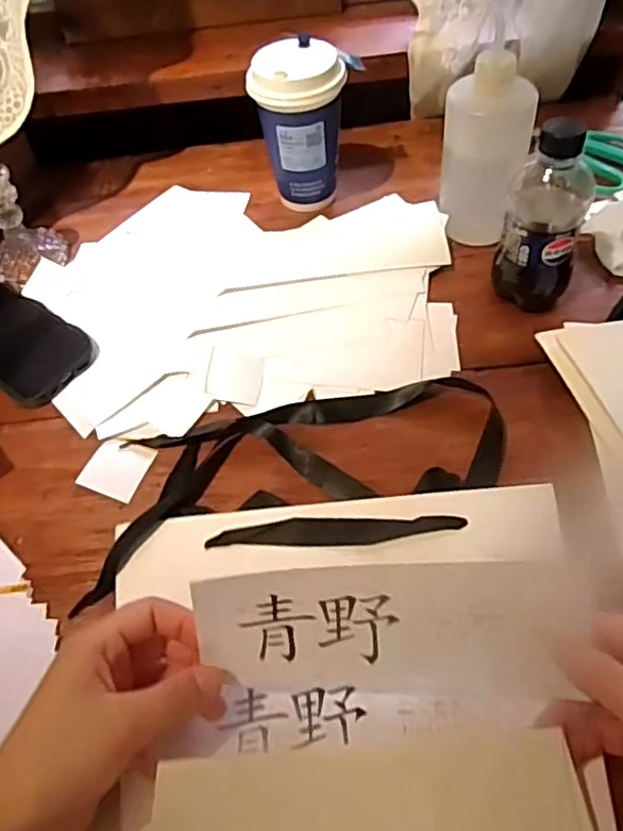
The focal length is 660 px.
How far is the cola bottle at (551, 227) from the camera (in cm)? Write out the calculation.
Edges: (577, 121), (521, 310)
Real size ≈ 15.2 cm
Size in the image = √((577 - 521)² + (310 - 121)²) = 197 px
Distance from the camera = focal length × real size / size in the image = 660 × 15.2 / 197 = 50.9 cm
